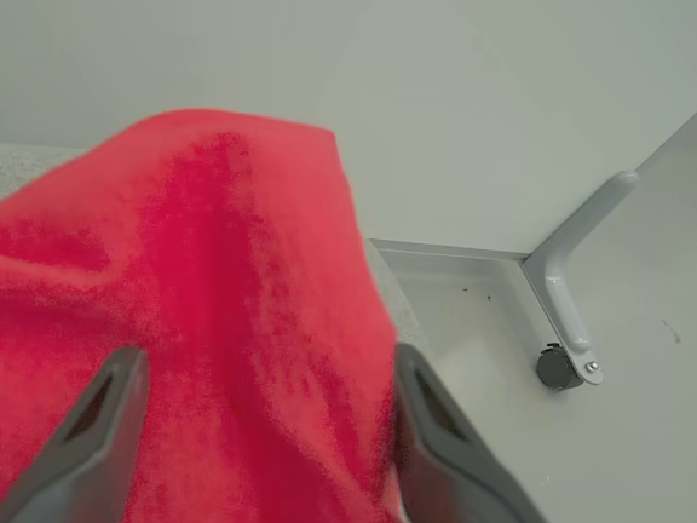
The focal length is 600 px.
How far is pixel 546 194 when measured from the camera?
0.82 meters

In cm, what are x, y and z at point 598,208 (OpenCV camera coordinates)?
(31.6, -6.5, 84.3)

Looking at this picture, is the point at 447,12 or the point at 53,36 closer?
the point at 53,36

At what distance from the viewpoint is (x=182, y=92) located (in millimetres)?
536

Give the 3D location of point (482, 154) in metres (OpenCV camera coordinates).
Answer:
(0.150, -0.122, 0.741)

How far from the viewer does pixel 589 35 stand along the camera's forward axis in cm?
65.3

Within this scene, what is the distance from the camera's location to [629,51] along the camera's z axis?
68.8 cm

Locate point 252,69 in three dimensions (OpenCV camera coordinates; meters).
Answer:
(-0.087, -0.172, 0.547)

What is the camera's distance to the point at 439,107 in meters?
0.66

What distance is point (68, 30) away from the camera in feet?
1.50

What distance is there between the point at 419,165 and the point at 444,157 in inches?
1.16

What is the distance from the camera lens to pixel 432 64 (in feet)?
2.02

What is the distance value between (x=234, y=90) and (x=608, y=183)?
517 millimetres

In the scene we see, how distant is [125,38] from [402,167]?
0.35 metres

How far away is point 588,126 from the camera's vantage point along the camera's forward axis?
768 mm

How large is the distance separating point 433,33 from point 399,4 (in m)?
0.05

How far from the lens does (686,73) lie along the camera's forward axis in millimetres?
743

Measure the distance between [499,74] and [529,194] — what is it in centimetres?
20.8

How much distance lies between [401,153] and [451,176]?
0.09 metres
